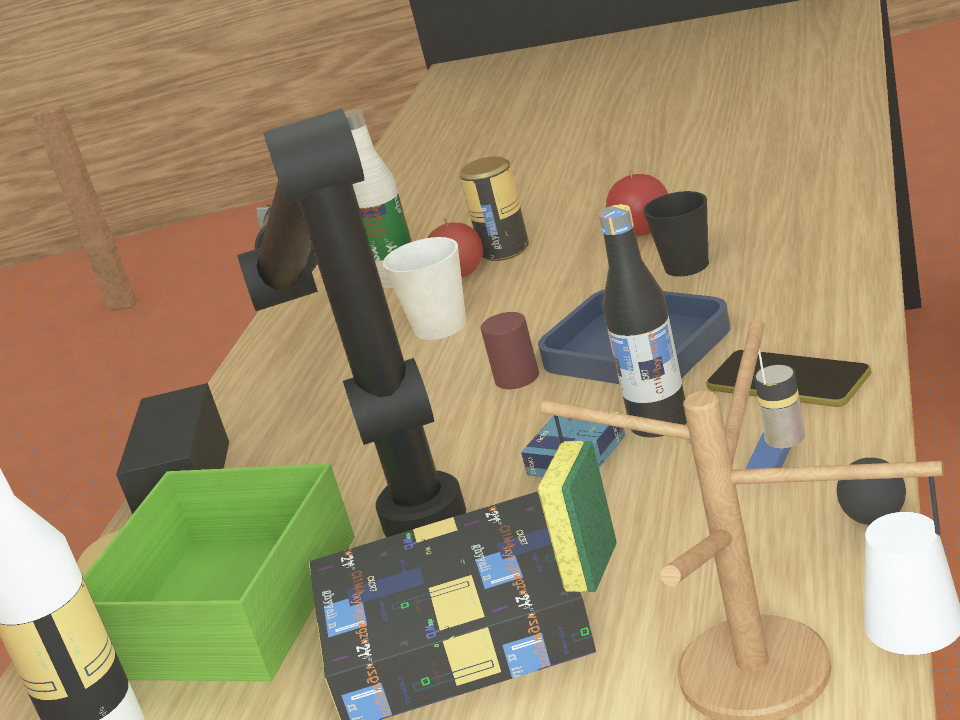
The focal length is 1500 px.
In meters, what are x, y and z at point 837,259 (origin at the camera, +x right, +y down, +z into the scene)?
(0.410, -0.115, 1.716)

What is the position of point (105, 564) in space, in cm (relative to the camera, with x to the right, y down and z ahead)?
(-34.0, 18.6, 135.9)

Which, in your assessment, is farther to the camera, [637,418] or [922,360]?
[922,360]

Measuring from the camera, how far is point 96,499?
298.8 cm

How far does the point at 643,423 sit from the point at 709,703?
221 mm

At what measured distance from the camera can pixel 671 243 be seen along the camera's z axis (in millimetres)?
1749

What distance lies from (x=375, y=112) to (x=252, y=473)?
2.938 m

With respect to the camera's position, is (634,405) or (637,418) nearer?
(637,418)

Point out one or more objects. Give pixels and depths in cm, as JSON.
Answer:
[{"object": "phone", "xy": [811, 377], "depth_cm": 148.5}, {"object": "cup", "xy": [429, 286], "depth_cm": 173.9}]

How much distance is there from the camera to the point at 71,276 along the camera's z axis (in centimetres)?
416.5

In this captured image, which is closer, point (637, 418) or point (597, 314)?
point (637, 418)

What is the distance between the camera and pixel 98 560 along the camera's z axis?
1.350m

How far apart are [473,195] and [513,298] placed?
0.159 m

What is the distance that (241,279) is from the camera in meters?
3.842

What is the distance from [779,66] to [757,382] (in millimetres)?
1264

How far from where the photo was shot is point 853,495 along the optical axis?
1.240 m

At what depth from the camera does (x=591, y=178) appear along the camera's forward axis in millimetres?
2121

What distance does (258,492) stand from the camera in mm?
1444
